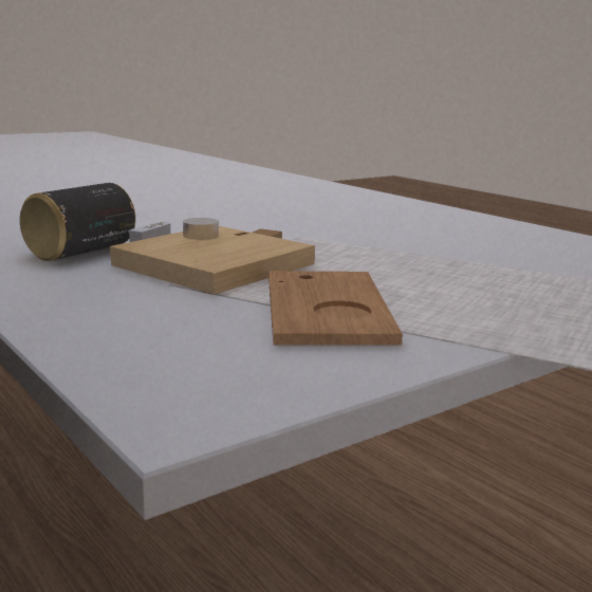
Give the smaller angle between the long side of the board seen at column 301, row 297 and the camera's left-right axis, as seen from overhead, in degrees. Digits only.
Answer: 87
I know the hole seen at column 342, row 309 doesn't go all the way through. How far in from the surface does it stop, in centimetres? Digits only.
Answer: 0.5
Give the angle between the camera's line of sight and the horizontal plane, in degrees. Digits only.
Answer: 17
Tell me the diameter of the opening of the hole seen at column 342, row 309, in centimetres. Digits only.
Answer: 5.0
